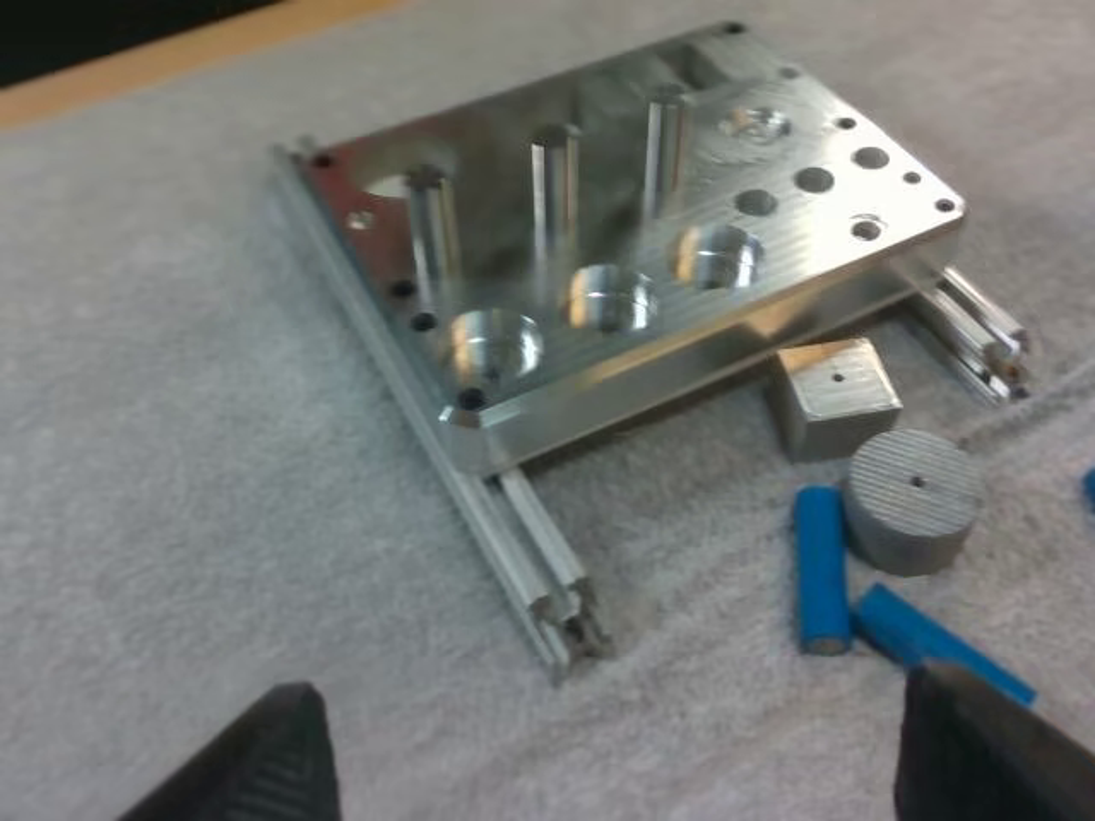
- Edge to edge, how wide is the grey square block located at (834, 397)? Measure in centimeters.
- Approximately 5 centimeters.
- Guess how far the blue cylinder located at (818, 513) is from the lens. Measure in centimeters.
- 40 centimeters.
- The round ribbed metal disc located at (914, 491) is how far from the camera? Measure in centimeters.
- 39 centimeters.
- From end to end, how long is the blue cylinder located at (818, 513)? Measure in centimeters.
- Probably 7 centimeters.
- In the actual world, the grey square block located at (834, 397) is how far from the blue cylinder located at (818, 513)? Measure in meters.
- Just about 0.05 meters.
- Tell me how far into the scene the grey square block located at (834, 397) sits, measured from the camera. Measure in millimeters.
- Estimated at 420 millimeters.
